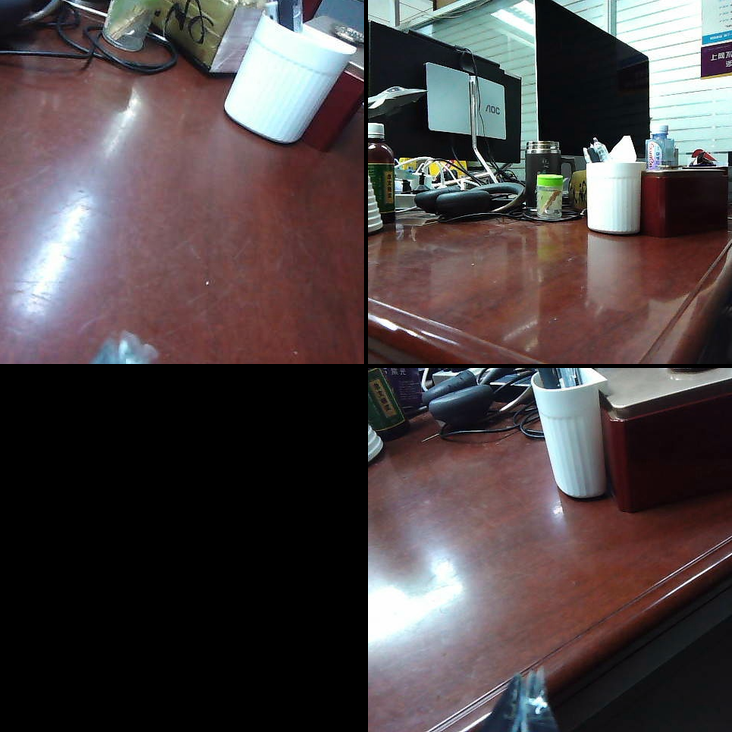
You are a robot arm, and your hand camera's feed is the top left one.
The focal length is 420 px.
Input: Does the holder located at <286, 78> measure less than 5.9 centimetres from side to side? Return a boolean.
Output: false
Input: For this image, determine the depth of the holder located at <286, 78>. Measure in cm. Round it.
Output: 38
